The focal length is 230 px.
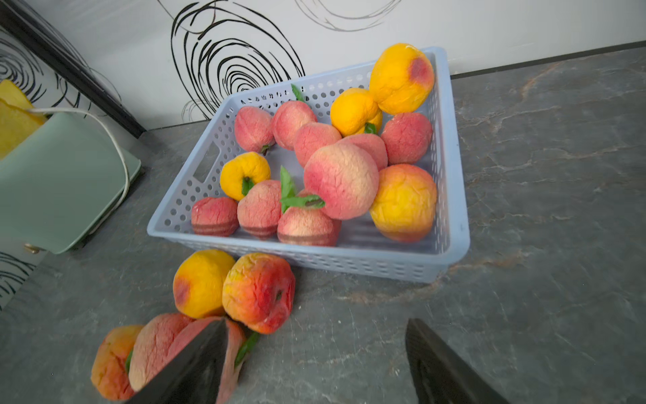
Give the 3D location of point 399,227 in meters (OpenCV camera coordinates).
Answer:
(0.078, 0.023, 0.211)

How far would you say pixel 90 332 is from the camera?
33.6 centimetres

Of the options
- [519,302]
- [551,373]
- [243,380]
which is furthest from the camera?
[243,380]

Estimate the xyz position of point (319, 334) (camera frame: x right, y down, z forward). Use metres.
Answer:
(0.003, 0.127, 0.230)

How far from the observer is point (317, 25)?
389 millimetres

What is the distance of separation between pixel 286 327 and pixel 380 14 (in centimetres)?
43.7

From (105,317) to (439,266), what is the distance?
0.46m

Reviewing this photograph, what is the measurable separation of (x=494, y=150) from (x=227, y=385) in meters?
0.37

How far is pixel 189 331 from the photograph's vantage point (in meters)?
0.21

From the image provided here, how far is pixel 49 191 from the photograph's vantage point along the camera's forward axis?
1.325 ft

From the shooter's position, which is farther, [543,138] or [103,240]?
[103,240]

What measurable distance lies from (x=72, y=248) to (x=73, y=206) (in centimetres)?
9.2

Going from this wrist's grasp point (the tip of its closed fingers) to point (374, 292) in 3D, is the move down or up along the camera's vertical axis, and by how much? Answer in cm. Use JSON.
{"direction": "down", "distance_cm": 3.8}

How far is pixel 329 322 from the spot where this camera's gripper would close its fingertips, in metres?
0.15

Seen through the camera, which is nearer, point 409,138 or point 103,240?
point 409,138

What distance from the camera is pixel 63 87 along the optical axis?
1.872ft

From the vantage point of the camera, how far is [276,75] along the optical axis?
0.48 metres

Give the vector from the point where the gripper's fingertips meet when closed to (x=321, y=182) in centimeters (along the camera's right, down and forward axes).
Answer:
(0.4, -6.5, 9.4)

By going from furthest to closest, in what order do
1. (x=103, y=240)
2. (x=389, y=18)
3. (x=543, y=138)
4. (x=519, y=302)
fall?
(x=103, y=240)
(x=389, y=18)
(x=543, y=138)
(x=519, y=302)

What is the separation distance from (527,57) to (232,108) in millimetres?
474

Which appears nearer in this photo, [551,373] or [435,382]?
[435,382]

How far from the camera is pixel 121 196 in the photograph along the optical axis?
488mm

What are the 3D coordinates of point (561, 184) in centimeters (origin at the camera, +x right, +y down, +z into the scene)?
(24.6, -1.5, 22.6)

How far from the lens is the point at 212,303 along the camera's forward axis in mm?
238

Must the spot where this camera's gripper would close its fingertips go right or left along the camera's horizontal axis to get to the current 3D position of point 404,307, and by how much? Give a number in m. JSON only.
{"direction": "right", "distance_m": 0.084}

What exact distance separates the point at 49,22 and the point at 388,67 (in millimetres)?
766

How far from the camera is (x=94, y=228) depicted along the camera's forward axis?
0.47 metres
